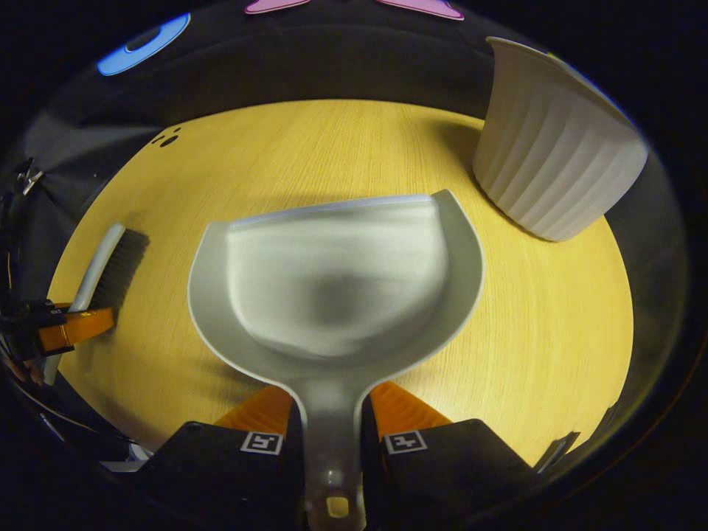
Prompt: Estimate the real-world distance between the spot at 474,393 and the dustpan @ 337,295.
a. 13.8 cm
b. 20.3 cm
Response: a

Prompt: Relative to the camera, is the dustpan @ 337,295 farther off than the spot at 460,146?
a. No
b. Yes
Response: a

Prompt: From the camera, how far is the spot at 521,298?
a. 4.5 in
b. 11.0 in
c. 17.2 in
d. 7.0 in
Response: d

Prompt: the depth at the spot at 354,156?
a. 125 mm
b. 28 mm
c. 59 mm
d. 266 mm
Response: d

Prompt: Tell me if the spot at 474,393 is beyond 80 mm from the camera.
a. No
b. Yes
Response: b

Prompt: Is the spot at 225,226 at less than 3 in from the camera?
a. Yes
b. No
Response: b

